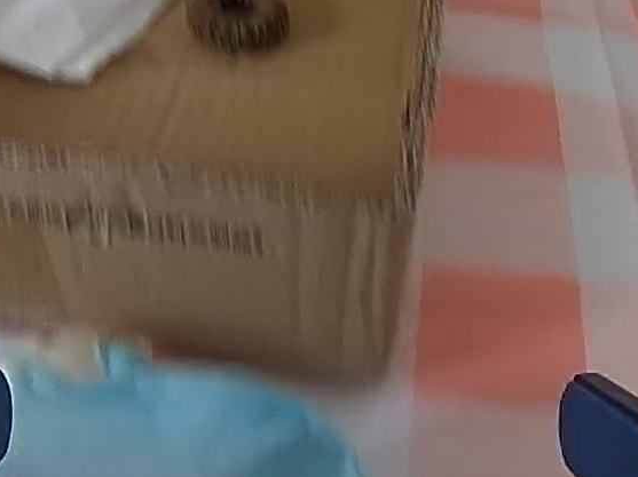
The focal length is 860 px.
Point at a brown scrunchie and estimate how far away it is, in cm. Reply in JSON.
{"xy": [231, 15], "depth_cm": 36.0}
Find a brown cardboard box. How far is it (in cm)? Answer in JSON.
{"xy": [199, 201], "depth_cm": 20.8}
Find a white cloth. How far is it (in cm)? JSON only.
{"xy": [33, 10], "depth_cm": 35.3}
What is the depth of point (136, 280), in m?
0.234
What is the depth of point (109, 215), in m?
0.217
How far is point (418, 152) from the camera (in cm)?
22.5
